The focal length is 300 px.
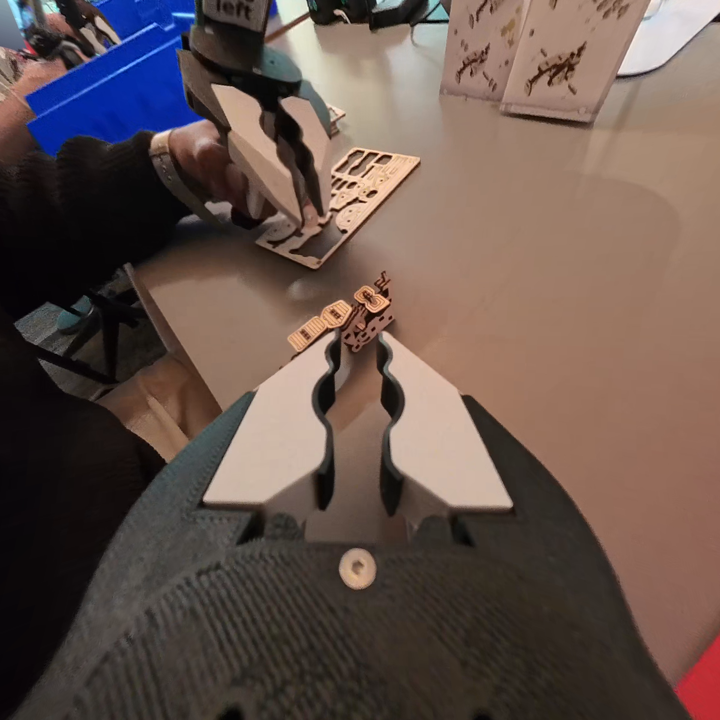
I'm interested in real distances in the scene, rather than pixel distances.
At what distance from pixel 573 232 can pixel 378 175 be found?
190 millimetres

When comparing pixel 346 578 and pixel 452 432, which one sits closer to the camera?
pixel 346 578

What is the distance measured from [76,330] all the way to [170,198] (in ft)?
5.869

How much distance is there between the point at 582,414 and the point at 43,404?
37.7cm

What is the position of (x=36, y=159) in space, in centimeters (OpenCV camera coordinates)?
(-29.5, -18.3, 27.6)

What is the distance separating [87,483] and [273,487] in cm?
24.9

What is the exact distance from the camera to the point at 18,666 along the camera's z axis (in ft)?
0.503

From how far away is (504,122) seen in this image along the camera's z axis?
11.90 inches

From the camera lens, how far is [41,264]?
11.67 inches

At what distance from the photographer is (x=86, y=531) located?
0.671ft

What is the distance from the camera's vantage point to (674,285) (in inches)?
7.06

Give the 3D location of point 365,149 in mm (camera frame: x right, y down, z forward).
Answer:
(6, -241, 345)

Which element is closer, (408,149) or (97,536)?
(97,536)

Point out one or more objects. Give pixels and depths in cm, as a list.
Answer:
- tabletop (545, 272): 20.6 cm
- wooden model (342, 317): 17.9 cm

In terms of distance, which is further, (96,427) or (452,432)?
(96,427)

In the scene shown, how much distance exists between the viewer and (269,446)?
0.249 feet

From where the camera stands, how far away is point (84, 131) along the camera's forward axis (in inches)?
15.53

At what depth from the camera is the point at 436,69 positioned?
1.302ft
